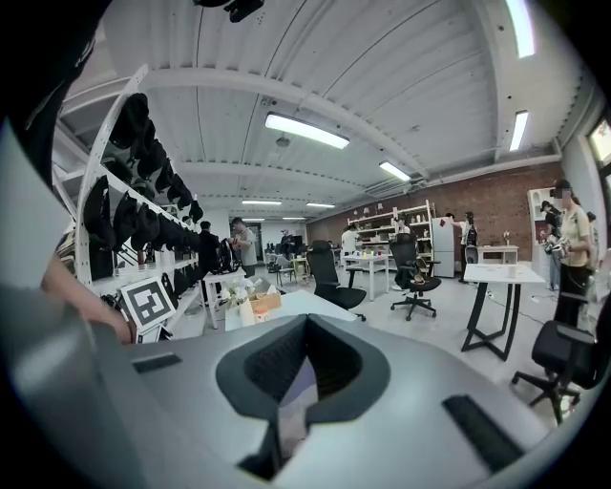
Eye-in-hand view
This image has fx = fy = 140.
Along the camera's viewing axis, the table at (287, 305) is 108cm out.
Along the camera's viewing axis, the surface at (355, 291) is 178cm out.
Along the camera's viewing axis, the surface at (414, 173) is 333cm out.
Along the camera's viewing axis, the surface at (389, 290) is 273cm out.
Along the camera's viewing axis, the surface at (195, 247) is 164cm out.
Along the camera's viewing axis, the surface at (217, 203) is 454cm out.
